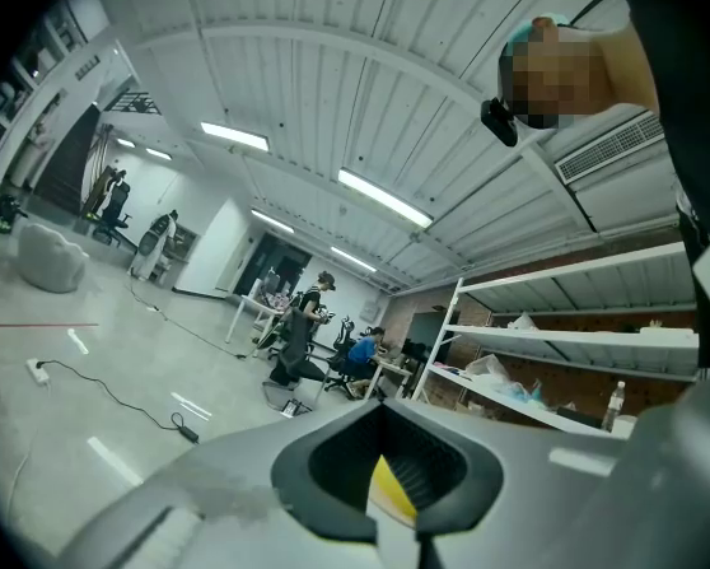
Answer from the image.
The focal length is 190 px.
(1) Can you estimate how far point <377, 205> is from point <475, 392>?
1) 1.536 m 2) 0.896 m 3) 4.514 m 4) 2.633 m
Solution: 4)
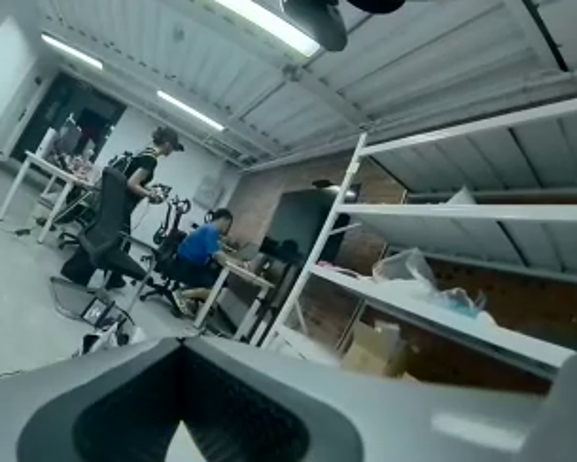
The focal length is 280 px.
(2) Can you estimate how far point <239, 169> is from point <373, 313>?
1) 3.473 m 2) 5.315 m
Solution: 1)
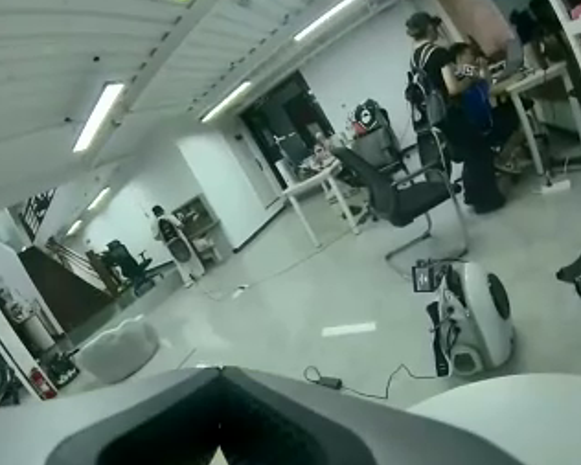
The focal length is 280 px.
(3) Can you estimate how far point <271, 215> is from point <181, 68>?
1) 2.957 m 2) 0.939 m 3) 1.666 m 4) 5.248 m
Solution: 1)
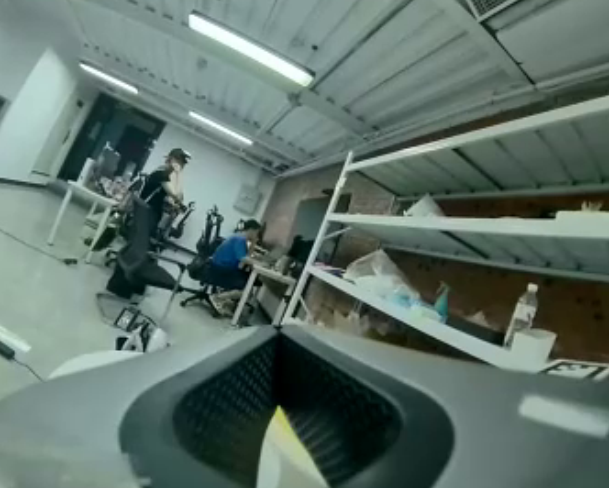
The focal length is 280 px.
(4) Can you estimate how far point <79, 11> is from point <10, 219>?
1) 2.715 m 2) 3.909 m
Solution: 1)
